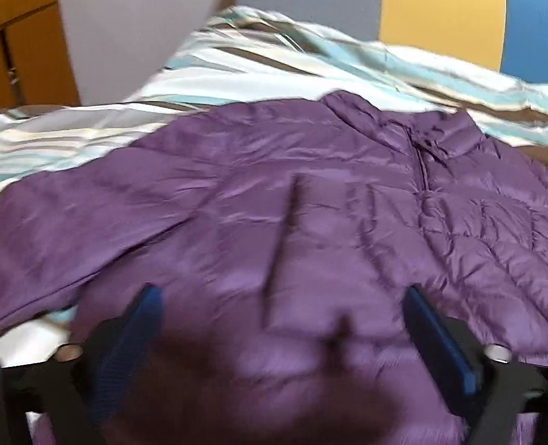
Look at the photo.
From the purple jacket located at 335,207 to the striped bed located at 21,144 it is 0.41 m.
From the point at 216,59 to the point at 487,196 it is 0.50 m.
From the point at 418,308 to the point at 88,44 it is 1.62 m.
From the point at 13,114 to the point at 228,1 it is 0.90 m.
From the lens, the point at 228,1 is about 0.97 m away.
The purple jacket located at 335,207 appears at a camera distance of 0.24 m.
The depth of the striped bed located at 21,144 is 0.33 m.
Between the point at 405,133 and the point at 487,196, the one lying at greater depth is the point at 405,133.
